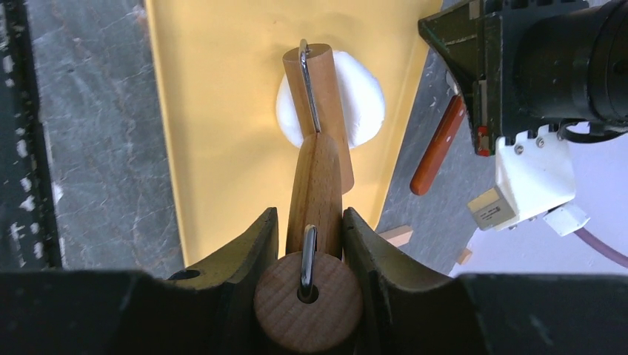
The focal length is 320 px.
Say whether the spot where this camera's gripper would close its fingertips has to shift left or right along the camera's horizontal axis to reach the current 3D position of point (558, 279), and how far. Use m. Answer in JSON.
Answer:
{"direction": "right", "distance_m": 0.028}

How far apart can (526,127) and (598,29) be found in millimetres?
61

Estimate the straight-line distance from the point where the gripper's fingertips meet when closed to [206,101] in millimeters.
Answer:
105

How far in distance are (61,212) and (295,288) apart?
172 mm

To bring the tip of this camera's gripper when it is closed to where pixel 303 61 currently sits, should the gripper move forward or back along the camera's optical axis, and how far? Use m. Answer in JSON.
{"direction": "forward", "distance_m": 0.025}

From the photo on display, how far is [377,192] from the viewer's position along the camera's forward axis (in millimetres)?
367

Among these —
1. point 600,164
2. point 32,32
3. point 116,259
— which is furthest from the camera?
point 600,164

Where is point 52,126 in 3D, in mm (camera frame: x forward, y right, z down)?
(162, -133, -27)

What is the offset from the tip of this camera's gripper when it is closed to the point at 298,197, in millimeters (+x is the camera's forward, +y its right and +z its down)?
(-11, -4, -9)

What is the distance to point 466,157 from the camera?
470mm

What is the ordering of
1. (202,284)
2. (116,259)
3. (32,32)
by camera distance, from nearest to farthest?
(202,284) → (32,32) → (116,259)

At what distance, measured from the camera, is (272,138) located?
0.244m

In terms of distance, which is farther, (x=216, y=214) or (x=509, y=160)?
(x=216, y=214)

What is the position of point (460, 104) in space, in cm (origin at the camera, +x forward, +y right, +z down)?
(33.5, 15.5, -7.8)

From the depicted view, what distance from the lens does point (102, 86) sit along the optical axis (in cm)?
16.6

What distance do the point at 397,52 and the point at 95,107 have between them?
22.6 centimetres

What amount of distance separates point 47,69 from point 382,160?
0.278 metres

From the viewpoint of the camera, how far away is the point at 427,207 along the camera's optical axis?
1.573 ft

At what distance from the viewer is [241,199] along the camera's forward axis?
0.259 metres

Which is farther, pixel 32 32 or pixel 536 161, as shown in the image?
pixel 536 161

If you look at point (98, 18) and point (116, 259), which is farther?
point (116, 259)

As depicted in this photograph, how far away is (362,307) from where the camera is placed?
0.088 m

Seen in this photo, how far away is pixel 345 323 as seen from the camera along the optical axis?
8.3 centimetres

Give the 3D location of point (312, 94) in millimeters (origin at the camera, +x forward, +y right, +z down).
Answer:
(180, 0, -47)

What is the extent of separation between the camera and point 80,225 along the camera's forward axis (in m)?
0.196

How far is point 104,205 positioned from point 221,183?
7.5 centimetres
